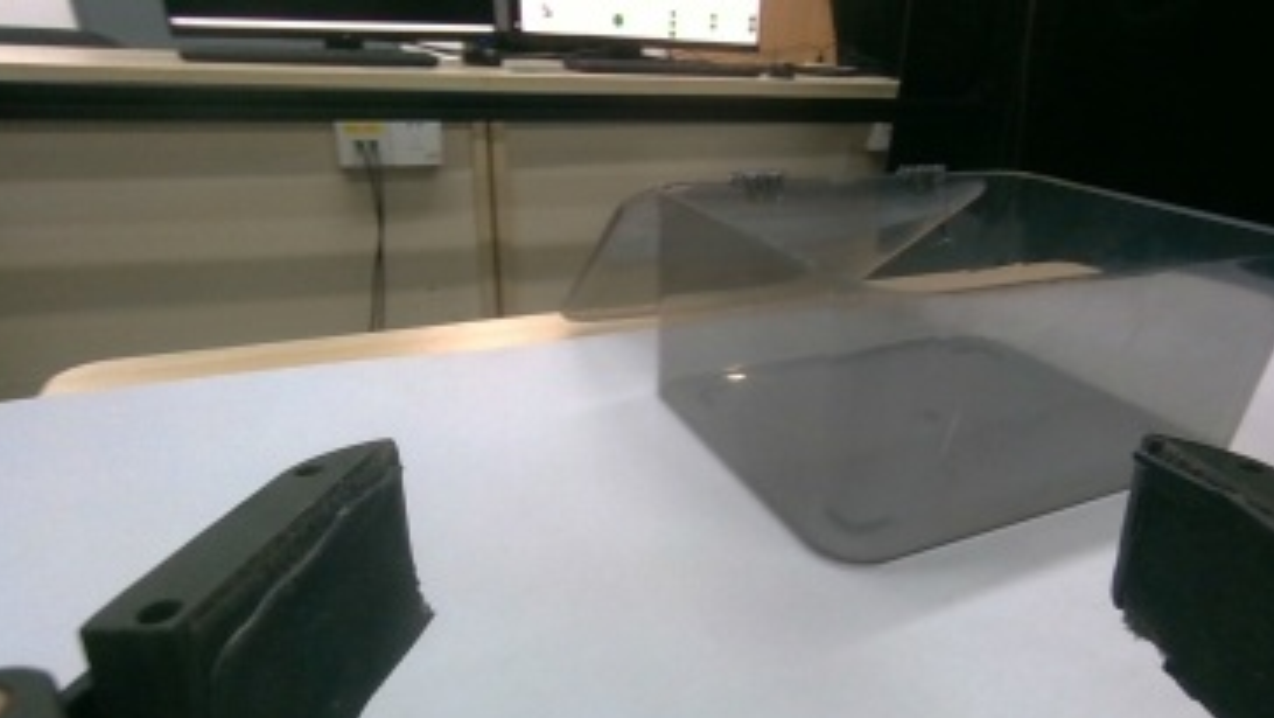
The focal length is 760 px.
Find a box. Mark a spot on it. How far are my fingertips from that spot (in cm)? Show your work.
Where the fingertips would meet: at (751, 471), depth ≈ 11.4 cm
Box: at (978, 369), depth ≈ 23.8 cm
Forward = object depth - fingertip depth = 23.8 - 11.4 = 12.4 cm
Right of the fingertips ≈ 8.2 cm
Down from the fingertips ≈ -2.4 cm
Total distance = √(forward² + right² + down²) = √(12.4² + 8.2² + (-2.4)²) = 15.1 cm
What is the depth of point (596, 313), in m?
0.464
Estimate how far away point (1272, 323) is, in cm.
30.3
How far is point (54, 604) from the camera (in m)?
0.226
